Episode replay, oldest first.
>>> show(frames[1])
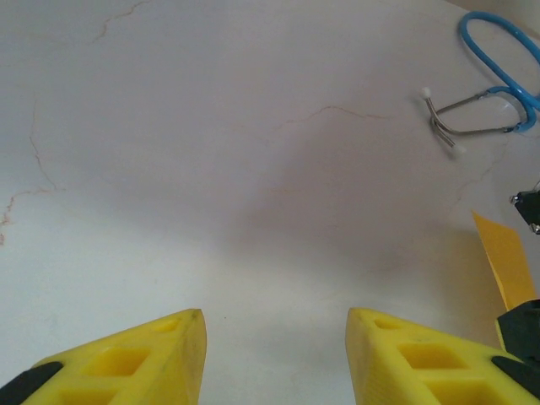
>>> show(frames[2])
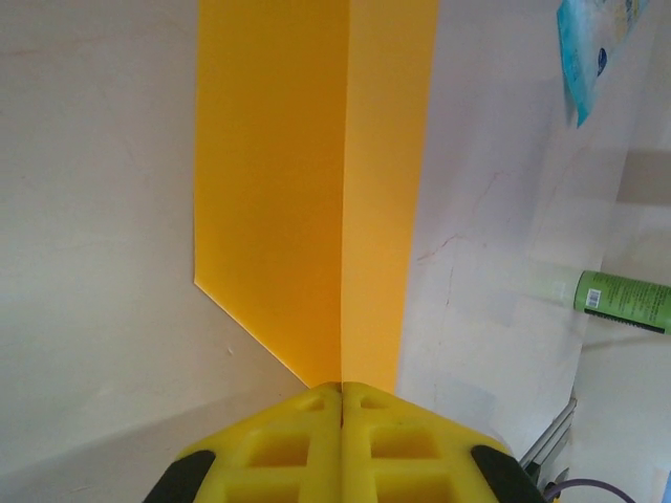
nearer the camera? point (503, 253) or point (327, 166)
Point (327, 166).
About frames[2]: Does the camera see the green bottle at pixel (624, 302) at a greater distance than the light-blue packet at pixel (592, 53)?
Yes.
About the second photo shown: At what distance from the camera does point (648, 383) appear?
~0.579 metres.
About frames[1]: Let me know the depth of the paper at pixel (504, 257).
~0.295 metres.
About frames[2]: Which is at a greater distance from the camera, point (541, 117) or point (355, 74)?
Point (541, 117).
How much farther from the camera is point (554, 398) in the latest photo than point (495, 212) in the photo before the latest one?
0.157 metres.
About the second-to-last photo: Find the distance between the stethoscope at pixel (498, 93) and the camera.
~0.425 metres.
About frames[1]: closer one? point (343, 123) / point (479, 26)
Point (343, 123).
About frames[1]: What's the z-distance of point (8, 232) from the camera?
~0.211 metres.
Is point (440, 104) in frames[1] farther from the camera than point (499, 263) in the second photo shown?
Yes.
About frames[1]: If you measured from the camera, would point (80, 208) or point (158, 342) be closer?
Point (158, 342).
